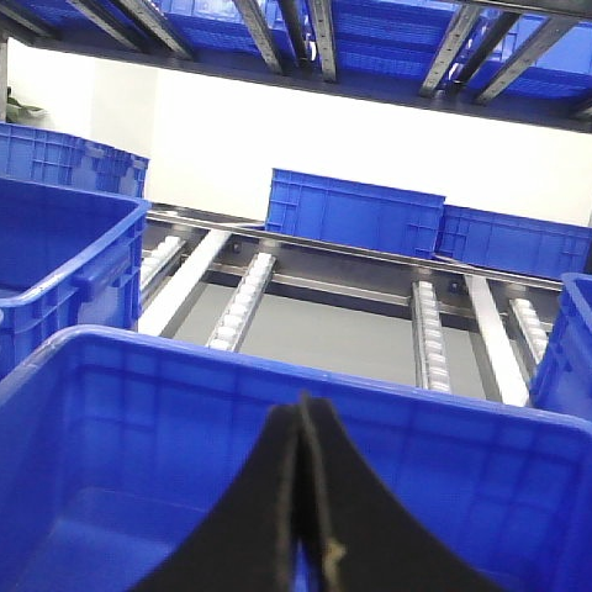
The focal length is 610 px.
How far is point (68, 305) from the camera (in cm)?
60.4
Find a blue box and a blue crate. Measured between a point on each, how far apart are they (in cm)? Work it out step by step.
Blue box: pixel (323, 209), depth ≈ 153.7 cm
Blue crate: pixel (49, 253), depth ≈ 83.8 cm
Difference in the image plane ≈ 44.2 cm
Depth difference = 153.7 - 83.8 = 69.9 cm
Straight-line distance = √(difference in the image plane² + depth difference²) = √(44.2² + 69.9²) = 82.7 cm
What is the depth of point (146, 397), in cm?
50.1
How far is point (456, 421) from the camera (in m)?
0.47
